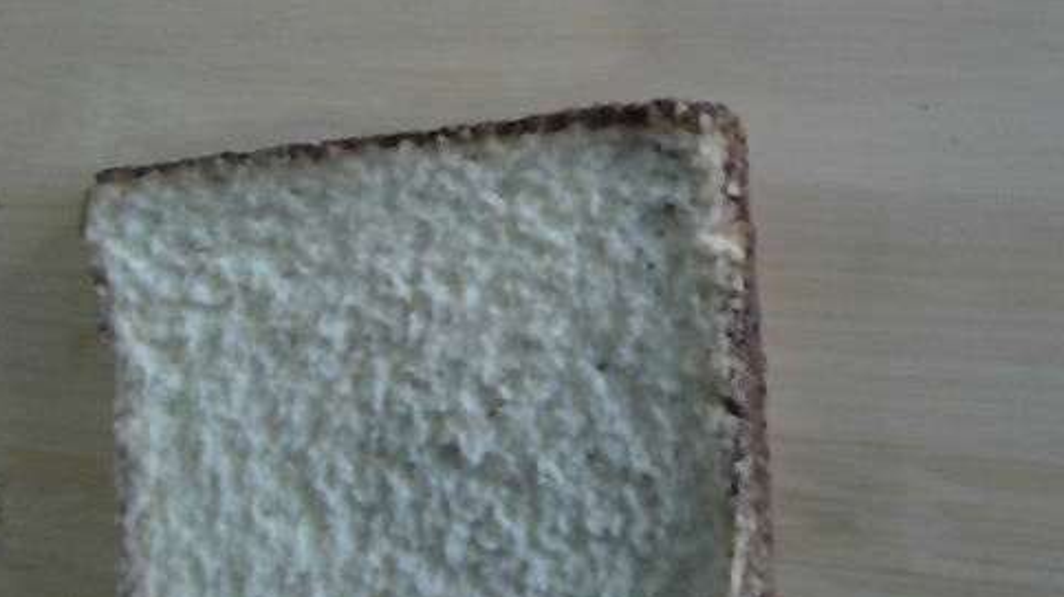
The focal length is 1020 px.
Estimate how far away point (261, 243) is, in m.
0.16
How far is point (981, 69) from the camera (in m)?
0.16
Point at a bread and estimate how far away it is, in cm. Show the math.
Location: (439, 421)
Endpoints: (117, 442), (762, 390)
Apparent size = √((762 - 117)² + (442 - 390)²) = 647 px
True size ≈ 9.9 cm
Distance = focal length · true size / apparent size = 1020 · 9.9 / 647 = 15.6 cm
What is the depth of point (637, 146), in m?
0.15
